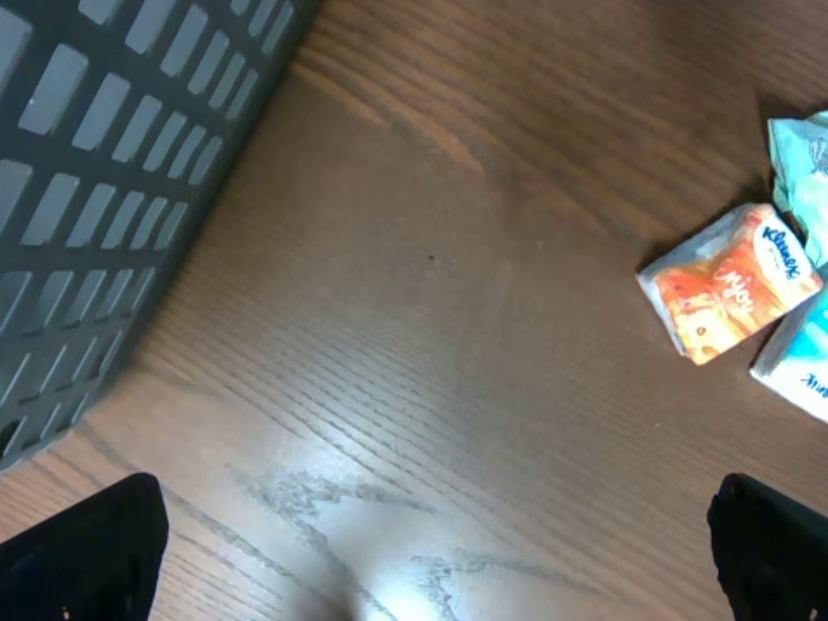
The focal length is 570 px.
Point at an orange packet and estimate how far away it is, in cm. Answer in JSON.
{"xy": [731, 280], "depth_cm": 27.1}
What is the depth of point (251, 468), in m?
0.324
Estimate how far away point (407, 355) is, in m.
0.317
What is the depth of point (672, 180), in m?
0.305
